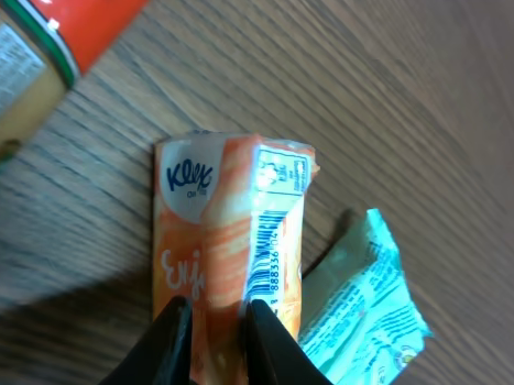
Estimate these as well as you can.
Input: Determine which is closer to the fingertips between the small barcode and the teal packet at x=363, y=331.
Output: The small barcode.
